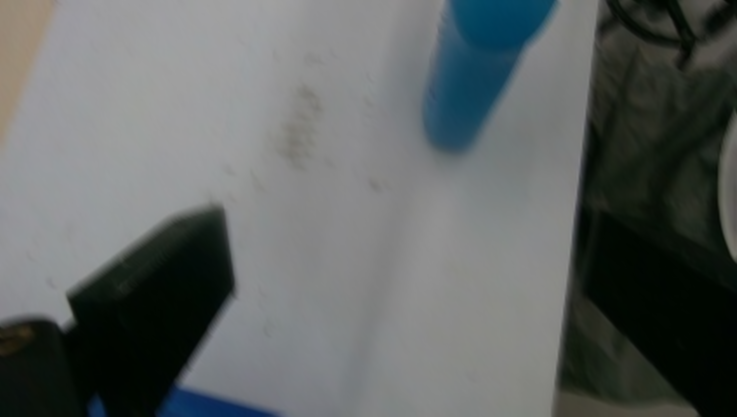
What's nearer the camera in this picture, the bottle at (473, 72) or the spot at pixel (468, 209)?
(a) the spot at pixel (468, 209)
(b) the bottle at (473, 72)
(b)
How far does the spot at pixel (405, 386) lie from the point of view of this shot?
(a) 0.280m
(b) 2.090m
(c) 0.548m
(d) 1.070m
(a)
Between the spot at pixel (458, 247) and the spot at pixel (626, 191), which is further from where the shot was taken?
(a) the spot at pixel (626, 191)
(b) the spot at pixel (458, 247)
(a)
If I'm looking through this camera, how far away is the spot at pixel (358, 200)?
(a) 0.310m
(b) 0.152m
(a)
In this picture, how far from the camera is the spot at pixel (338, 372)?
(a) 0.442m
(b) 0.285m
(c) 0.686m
(b)
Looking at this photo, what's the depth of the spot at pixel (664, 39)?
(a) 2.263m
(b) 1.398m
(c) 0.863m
(c)
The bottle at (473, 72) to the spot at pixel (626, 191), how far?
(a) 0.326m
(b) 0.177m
(a)
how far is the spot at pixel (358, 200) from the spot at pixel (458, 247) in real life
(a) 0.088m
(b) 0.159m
(a)
